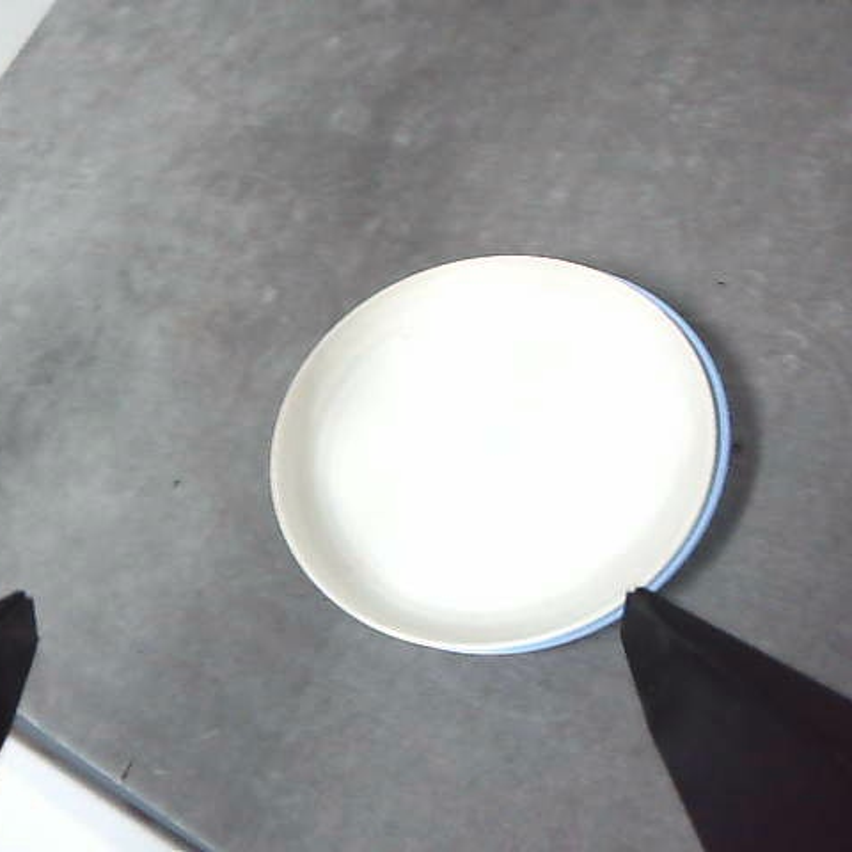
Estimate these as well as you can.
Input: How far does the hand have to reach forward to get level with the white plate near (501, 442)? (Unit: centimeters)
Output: About 26.0cm
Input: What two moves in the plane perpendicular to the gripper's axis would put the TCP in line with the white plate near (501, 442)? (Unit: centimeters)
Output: 8.5cm right and 8.0cm down
